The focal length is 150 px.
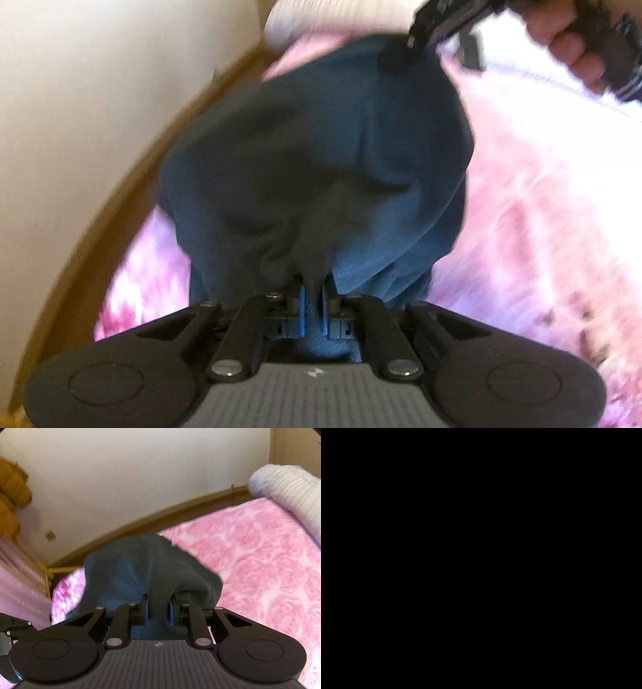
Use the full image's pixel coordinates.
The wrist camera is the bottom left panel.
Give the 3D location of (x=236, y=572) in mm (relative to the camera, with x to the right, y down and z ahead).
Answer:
(195, 22, 337)

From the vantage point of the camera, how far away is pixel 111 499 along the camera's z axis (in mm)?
1077

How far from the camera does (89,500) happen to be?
1.004m

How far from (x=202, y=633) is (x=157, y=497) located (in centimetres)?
131.0

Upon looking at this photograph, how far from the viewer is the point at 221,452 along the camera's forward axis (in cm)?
102.4

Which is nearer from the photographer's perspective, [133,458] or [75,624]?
[75,624]

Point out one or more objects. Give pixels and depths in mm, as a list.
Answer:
- cream wall (130,478): 1003 mm
- pink flowered bedspread (251,556): 353 mm

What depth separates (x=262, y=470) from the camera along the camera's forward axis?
0.481 meters

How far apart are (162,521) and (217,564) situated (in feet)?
3.512

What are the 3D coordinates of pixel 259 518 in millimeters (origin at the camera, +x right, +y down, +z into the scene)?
(357, -161, 426)

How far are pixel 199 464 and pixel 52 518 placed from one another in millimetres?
1336

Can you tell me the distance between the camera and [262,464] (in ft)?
3.930

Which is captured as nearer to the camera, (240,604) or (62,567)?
(240,604)

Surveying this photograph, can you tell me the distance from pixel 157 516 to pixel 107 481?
22.57 inches

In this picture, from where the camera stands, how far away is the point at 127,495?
1100 mm

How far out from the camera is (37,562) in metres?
0.895

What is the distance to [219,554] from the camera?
0.373 metres

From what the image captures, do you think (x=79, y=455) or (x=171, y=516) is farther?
(x=171, y=516)
